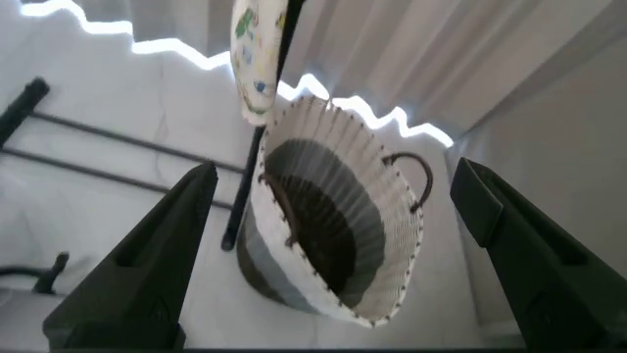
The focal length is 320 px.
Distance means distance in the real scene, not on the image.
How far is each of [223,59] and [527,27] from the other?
110.8 centimetres

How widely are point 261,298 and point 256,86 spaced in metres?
0.70

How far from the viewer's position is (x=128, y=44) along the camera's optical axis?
3.987 feet

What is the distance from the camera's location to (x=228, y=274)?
3.100 feet

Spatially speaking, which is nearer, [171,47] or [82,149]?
[82,149]

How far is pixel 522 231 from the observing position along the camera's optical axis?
0.13 meters

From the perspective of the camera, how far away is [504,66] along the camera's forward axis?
1.18 meters

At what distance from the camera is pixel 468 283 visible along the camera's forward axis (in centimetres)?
120.6

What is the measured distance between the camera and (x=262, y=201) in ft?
2.06

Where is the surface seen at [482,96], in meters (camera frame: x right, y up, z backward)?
(0.711, 0.322, -1.306)

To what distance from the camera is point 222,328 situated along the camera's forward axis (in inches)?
34.47

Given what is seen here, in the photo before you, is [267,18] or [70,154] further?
[70,154]

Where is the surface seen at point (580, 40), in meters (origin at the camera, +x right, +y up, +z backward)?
(0.902, 0.446, -1.051)

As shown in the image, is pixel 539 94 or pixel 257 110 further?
pixel 539 94

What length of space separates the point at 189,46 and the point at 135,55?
20.1 cm

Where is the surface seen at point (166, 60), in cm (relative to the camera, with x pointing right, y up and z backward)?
(-55.8, 44.5, -123.6)

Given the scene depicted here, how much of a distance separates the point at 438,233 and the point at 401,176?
0.66 meters

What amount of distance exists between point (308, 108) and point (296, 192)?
0.31 meters

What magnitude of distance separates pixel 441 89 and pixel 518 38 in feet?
1.03

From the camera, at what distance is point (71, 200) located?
90.1 centimetres

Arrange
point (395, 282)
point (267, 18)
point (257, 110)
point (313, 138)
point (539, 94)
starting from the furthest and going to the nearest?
1. point (539, 94)
2. point (313, 138)
3. point (395, 282)
4. point (257, 110)
5. point (267, 18)

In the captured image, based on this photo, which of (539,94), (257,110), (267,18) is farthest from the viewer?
(539,94)

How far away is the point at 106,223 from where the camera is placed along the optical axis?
35.48 inches
